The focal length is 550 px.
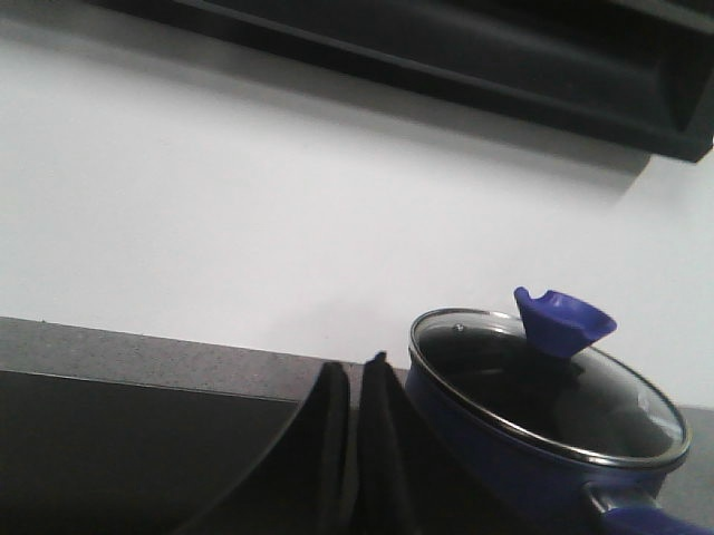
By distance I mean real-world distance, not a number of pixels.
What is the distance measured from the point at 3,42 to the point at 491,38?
0.415m

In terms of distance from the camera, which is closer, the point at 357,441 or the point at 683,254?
the point at 357,441

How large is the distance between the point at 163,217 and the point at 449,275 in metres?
0.301

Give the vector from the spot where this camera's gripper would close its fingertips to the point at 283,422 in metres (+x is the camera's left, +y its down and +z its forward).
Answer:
(0.064, 0.122, 0.365)

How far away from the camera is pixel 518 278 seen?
0.613m

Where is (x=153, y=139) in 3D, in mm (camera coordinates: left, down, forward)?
(187, -97, 507)

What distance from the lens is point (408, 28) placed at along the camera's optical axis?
0.464 meters

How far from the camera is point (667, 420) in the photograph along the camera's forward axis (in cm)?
31.6

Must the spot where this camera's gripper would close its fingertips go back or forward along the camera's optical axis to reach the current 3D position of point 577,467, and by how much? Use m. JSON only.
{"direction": "forward", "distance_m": 0.147}

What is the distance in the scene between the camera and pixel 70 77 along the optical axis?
48.2 cm

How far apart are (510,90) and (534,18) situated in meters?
0.075

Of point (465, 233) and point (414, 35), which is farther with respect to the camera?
point (465, 233)

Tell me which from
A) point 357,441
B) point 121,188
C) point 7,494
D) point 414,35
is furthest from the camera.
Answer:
point 121,188

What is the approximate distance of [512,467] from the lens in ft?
0.905

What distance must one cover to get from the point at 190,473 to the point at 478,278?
350 mm

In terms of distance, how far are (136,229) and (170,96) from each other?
13.0cm

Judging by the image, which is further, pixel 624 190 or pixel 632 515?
pixel 624 190

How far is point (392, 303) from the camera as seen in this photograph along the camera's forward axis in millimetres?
599

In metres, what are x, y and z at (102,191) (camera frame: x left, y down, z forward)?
(0.237, -0.050, 0.514)

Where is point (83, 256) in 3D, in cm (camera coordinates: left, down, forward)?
(26.3, 1.1, 53.1)

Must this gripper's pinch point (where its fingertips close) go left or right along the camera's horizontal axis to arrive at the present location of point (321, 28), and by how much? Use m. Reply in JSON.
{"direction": "left", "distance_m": 0.028}

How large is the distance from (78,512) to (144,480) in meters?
0.046

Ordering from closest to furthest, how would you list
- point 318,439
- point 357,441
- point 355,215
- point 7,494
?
1. point 318,439
2. point 357,441
3. point 7,494
4. point 355,215

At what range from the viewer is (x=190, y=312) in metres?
0.566

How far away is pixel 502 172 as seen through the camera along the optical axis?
0.577 metres

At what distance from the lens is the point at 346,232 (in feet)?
1.859

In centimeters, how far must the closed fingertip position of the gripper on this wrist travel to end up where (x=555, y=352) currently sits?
24.0
